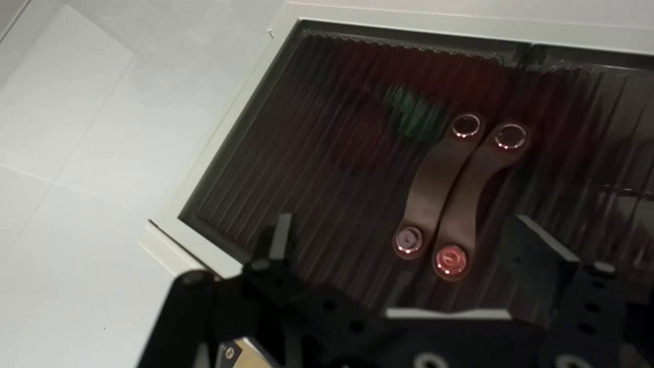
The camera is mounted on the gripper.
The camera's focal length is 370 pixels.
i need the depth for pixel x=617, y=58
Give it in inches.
7.9 in

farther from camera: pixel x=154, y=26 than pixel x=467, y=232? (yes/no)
Yes

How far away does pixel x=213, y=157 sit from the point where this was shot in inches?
12.6 in

